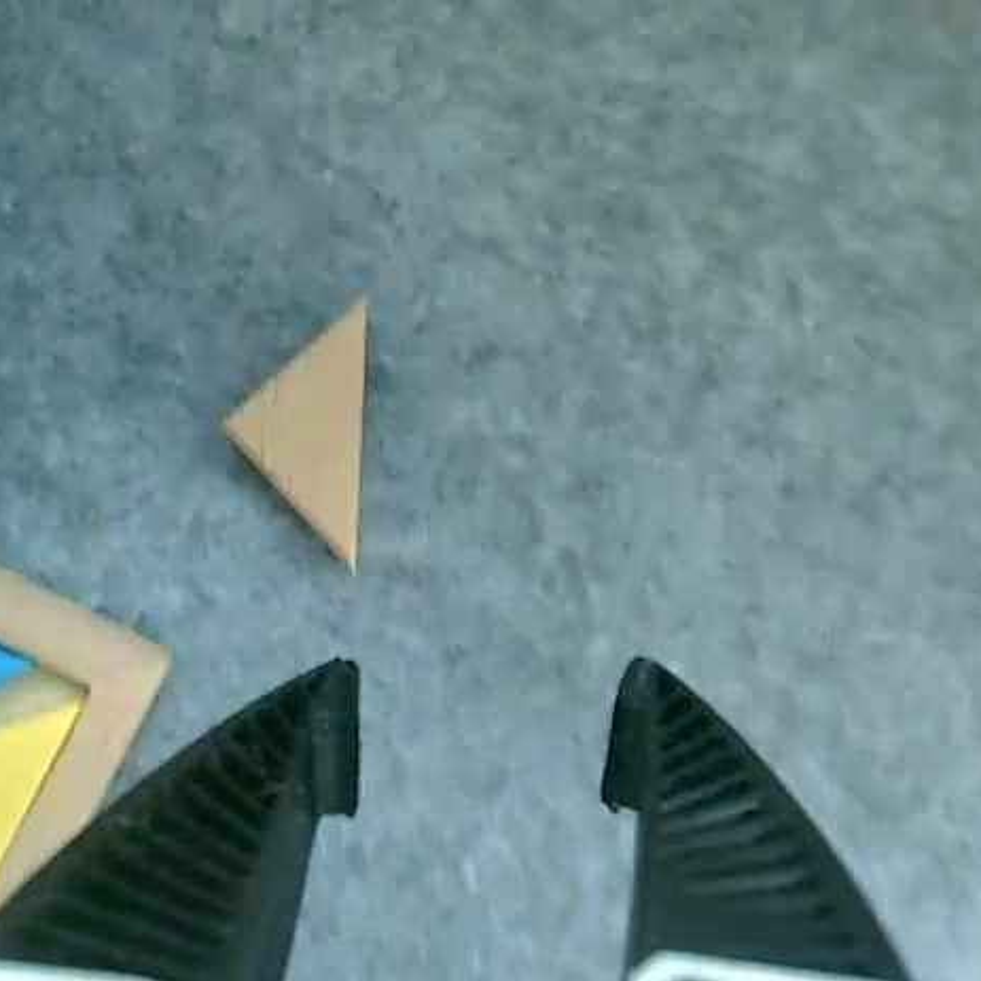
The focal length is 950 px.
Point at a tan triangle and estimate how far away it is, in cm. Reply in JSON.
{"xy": [312, 429], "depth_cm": 16.7}
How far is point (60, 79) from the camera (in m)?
0.174
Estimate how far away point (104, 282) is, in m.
0.174
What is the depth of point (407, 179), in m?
0.180
